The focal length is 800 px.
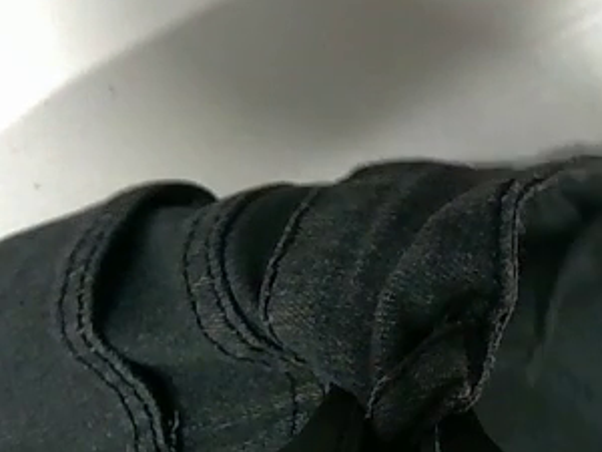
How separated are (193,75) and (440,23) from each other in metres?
0.10

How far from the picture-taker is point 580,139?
269 mm

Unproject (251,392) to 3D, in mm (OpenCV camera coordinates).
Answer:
(-11, 40, 192)

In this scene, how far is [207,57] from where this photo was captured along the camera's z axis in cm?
32.2

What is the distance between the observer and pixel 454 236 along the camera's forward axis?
13.7 cm

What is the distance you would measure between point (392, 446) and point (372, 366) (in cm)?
2.5

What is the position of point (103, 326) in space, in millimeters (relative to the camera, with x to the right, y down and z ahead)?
(-48, 25, 207)

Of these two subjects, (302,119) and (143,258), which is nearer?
(143,258)

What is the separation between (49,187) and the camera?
1.203 ft

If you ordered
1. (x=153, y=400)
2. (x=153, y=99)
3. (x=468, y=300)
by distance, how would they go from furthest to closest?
(x=153, y=99), (x=153, y=400), (x=468, y=300)

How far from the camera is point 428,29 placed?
0.28 meters

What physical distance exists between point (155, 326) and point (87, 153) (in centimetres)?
17.3

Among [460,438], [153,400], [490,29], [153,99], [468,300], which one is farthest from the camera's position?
[153,99]

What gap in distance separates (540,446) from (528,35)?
143 millimetres

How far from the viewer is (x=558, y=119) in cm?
27.1

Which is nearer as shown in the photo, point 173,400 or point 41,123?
point 173,400

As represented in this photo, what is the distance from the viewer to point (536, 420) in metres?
0.26

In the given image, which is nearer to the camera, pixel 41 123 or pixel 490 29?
pixel 490 29

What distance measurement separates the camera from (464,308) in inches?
5.25

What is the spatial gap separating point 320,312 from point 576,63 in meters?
0.16

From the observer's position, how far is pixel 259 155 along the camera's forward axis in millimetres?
322

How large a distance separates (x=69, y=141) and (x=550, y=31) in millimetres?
205

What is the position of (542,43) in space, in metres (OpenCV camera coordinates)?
(0.083, -0.063, 0.268)
